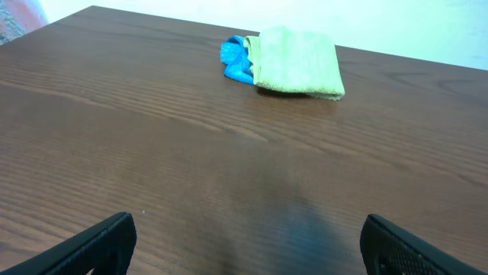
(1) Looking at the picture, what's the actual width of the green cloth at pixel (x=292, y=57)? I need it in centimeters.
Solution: 14.3 cm, roughly.
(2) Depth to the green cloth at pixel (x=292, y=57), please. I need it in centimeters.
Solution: Maybe 38.1 cm.
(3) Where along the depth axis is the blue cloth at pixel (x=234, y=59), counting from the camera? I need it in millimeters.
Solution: Roughly 424 mm from the viewpoint.
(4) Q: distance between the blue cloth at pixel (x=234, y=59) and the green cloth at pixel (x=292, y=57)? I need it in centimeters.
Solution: 10.1 cm
